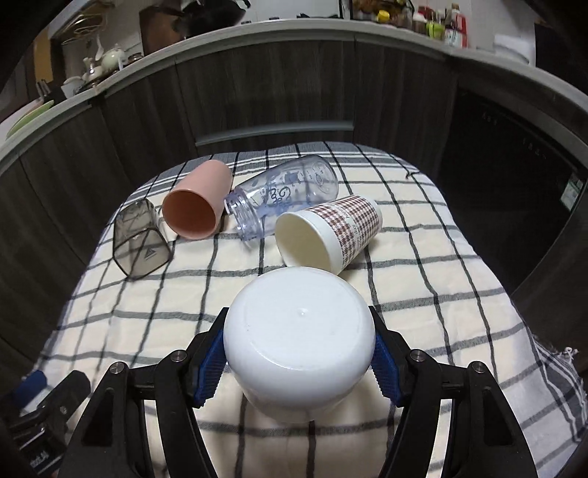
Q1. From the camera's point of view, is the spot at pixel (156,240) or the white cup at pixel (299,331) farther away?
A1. The spot at pixel (156,240).

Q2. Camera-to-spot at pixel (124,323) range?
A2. 181 millimeters.

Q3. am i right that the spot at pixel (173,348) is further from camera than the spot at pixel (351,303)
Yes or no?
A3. Yes.

